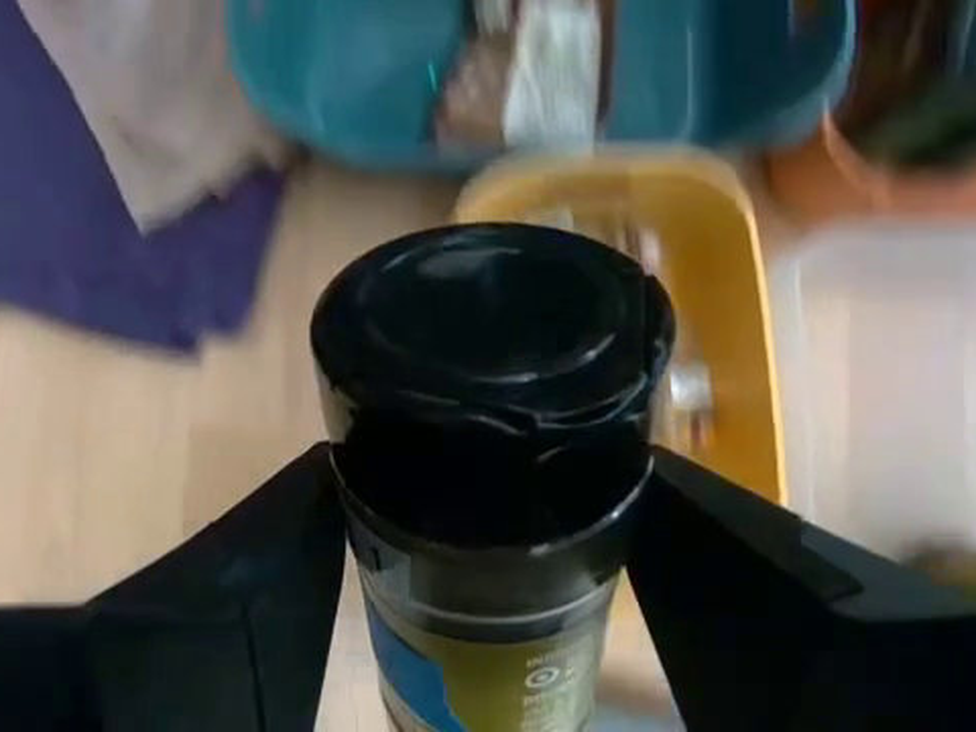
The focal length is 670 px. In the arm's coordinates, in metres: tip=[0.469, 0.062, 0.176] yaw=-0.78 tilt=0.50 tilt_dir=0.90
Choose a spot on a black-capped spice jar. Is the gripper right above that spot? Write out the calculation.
Black-capped spice jar: pixel (493, 387)
Spot straight below the gripper: (472, 480)
Offset right in the picture ≈ 0.001 m
Offset up in the picture ≈ 0.011 m
Picture right, in the arm's axes = (cos(yaw), sin(yaw)) = (cos(-0.78), sin(-0.78)) = (0.711, -0.703)
Picture up, in the arm's axes = (-sin(yaw), cos(yaw)) = (0.703, 0.711)
Move = offset right * picture right + offset up * picture up = 0.001 * (0.711, -0.703) + 0.011 * (0.703, 0.711) = (0.008, 0.007) m
New position = tip + move = (0.469, 0.062) + (0.008, 0.007) = (0.477, 0.069) m
Distance to move = sqrt(0.008^2 + 0.007^2) = 0.011 m
Lined up (within 0.02 m)? 0.011 < 0.02, so yes
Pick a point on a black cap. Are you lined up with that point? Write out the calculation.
Black cap: pixel (489, 326)
Spot straight below the gripper: (472, 480)
Offset right in the picture ≈ 0.001 m
Offset up in the picture ≈ 0.019 m
Picture right, in the arm's axes = (cos(yaw), sin(yaw)) = (cos(-0.78), sin(-0.78)) = (0.711, -0.703)
Picture up, in the arm's axes = (-sin(yaw), cos(yaw)) = (0.703, 0.711)
Move = offset right * picture right + offset up * picture up = 0.001 * (0.711, -0.703) + 0.019 * (0.703, 0.711) = (0.014, 0.013) m
New position = tip + move = (0.469, 0.062) + (0.014, 0.013) = (0.483, 0.075) m
Distance to move = sqrt(0.014^2 + 0.013^2) = 0.019 m
Lined up (within 0.02 m)? 0.019 < 0.02, so yes
